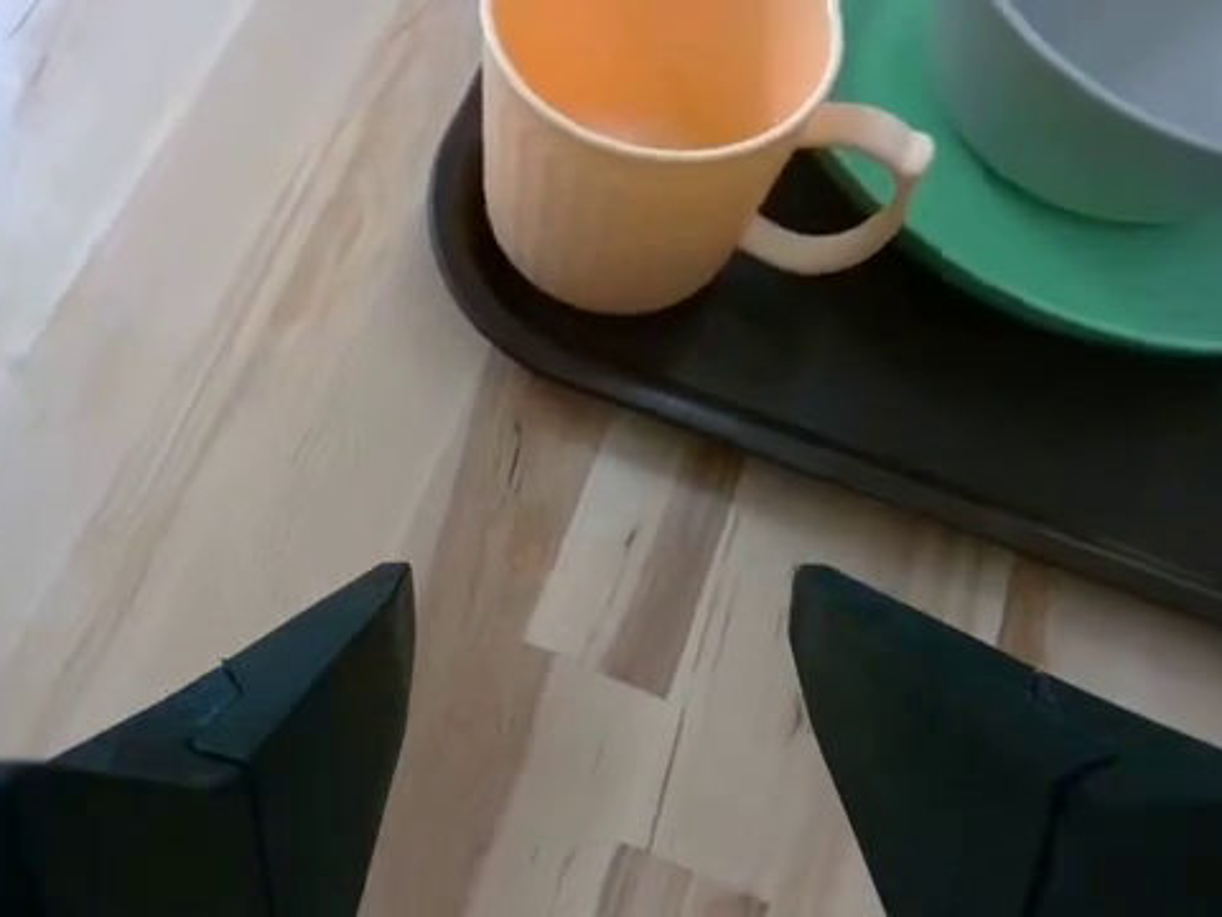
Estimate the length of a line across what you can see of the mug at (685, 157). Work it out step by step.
Physical size: about 11.4 cm
Endpoints: (484, 157), (930, 157)
Size in pixels = 930 - 484 = 446 px
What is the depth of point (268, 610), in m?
0.238
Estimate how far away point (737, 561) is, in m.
0.250
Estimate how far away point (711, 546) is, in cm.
25.1
